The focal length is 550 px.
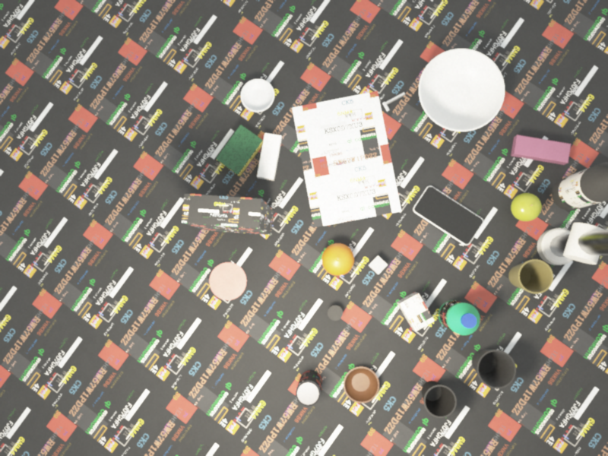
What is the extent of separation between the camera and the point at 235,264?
132.2 centimetres

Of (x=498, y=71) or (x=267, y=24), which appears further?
(x=267, y=24)

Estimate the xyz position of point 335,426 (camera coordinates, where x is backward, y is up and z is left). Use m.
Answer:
(-1.283, -0.460, -0.073)

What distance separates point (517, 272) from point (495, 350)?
0.572 feet

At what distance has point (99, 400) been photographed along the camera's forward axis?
1.320m

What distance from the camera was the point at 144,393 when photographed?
131.6 cm

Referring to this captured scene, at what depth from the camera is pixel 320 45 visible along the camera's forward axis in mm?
1356

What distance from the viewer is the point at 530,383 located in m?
1.265

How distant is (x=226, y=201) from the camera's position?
1.121m

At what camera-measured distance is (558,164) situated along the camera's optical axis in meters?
1.300

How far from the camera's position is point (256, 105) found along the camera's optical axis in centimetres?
135.0

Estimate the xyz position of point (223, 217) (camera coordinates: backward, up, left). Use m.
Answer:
(-1.119, 0.021, 0.163)

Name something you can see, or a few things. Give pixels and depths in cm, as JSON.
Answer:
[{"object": "sponge", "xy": [239, 150], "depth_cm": 131.7}, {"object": "block", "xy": [540, 150], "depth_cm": 127.8}, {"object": "can", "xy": [308, 387], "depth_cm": 116.2}, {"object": "cap", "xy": [335, 312], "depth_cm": 127.6}]

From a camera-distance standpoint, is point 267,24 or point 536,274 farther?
point 267,24

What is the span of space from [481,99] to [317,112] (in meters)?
0.390

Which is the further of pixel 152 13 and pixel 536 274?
pixel 152 13

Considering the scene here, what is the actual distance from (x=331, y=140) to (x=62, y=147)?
0.666 m

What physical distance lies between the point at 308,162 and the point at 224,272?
0.333 m
